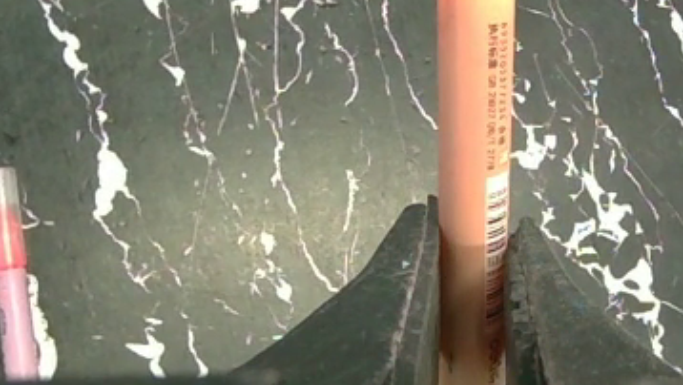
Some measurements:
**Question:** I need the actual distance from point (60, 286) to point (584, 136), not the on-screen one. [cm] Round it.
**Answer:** About 25 centimetres.

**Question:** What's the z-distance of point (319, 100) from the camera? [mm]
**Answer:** About 380 millimetres.

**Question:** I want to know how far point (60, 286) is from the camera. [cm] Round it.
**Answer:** About 35 centimetres.

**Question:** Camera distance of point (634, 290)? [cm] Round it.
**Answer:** About 40 centimetres.

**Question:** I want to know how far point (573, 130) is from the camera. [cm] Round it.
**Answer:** About 40 centimetres.

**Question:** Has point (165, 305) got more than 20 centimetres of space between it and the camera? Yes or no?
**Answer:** Yes.

